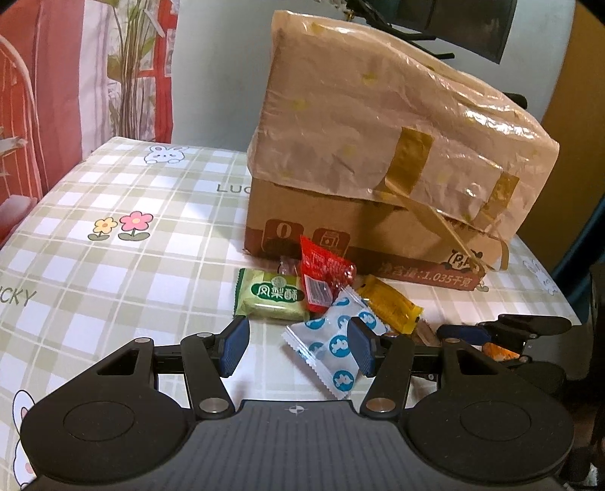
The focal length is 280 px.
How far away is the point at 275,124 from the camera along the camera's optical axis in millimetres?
186

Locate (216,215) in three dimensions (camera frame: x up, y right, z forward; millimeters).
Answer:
(46, -92, 314)

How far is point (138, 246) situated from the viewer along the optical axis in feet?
0.83

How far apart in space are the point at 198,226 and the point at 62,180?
26.0cm

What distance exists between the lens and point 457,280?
289mm

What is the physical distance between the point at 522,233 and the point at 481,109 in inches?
29.00

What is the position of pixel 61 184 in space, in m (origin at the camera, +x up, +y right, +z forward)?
(0.104, -0.344, 0.299)

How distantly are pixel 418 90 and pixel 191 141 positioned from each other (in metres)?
1.14

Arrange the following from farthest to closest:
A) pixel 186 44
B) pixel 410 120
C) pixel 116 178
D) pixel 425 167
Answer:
pixel 186 44
pixel 116 178
pixel 425 167
pixel 410 120

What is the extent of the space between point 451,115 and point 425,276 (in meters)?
0.17

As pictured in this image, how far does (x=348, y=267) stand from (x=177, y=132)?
1.05 meters

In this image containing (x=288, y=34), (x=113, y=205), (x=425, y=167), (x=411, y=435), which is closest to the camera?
(x=411, y=435)

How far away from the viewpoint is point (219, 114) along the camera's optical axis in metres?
1.11

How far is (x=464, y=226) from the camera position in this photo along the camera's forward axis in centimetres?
23.7

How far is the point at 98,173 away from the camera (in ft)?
1.10

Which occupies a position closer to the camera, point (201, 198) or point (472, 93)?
point (472, 93)

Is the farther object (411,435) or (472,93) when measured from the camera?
(472,93)

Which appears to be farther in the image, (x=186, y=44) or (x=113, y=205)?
(x=186, y=44)

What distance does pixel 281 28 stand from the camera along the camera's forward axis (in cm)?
14.3

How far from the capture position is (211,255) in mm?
268

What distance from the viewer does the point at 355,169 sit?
0.21m

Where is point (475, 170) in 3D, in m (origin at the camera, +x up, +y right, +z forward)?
(0.072, 0.151, 0.197)

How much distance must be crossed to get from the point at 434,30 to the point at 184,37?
48.56 inches
